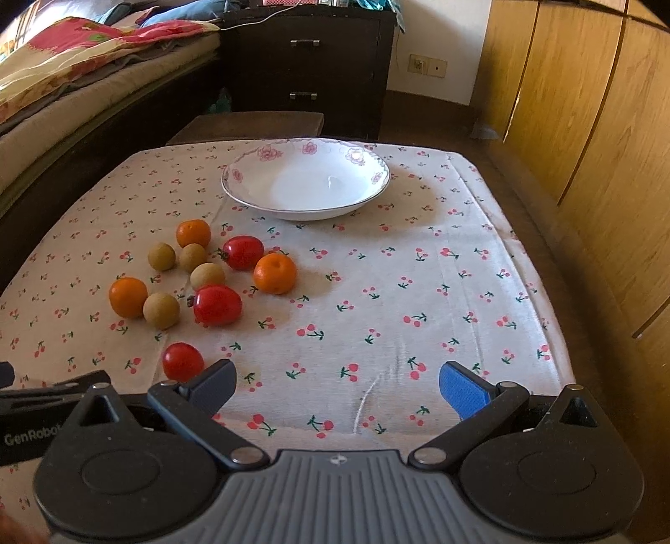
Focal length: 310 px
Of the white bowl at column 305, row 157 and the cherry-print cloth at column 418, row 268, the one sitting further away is the white bowl.
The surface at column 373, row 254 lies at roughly 28.6 cm from the camera.
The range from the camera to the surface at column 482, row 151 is 111.9 cm.
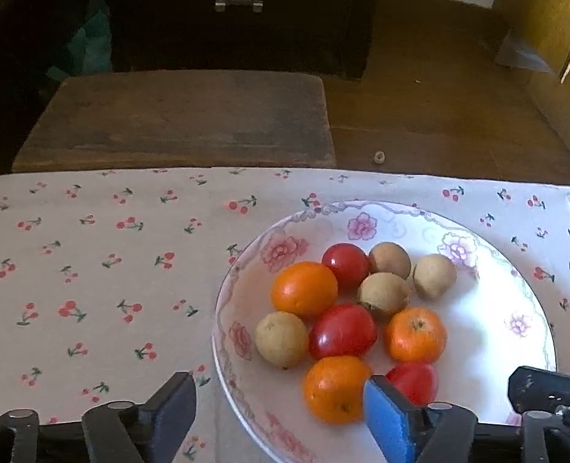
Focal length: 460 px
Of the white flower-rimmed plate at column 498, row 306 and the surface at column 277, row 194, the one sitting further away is the surface at column 277, row 194.
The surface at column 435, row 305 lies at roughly 26.7 cm from the camera.
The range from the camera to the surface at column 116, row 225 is 30.8 cm.
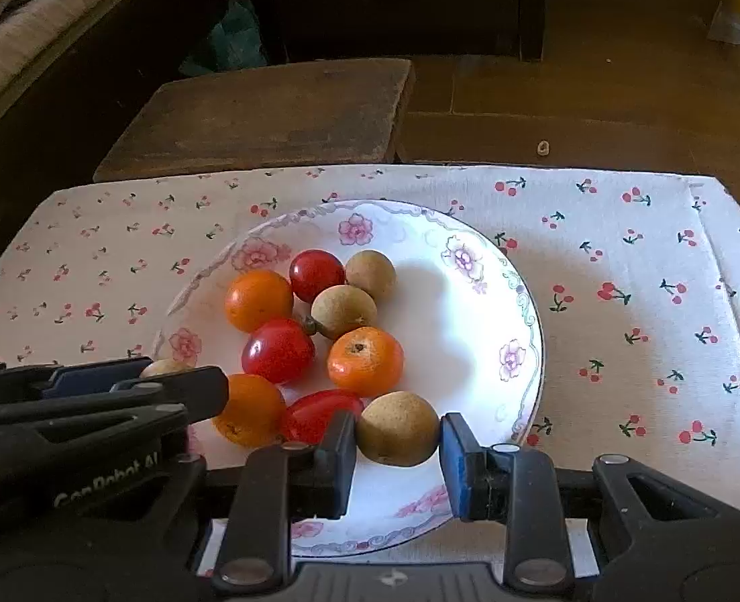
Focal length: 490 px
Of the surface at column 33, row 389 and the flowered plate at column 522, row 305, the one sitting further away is the flowered plate at column 522, row 305.
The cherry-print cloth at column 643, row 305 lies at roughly 23.8 cm from the camera.
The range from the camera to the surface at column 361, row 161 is 34.8 cm.
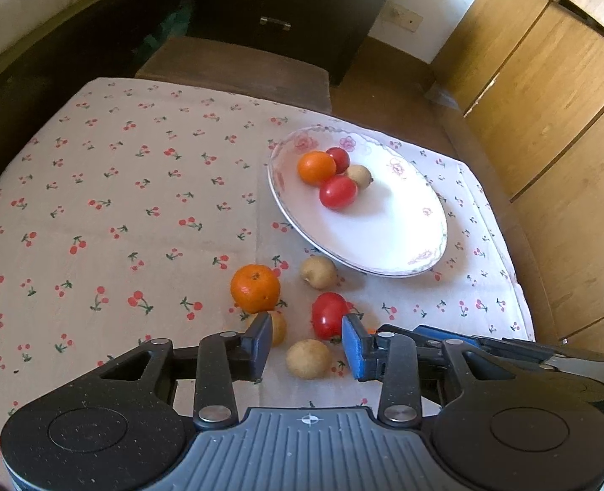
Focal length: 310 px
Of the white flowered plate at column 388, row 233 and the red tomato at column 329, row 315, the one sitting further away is the white flowered plate.
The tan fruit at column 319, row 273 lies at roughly 23.5 cm from the camera.
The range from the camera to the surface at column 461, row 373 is 7.2 cm.
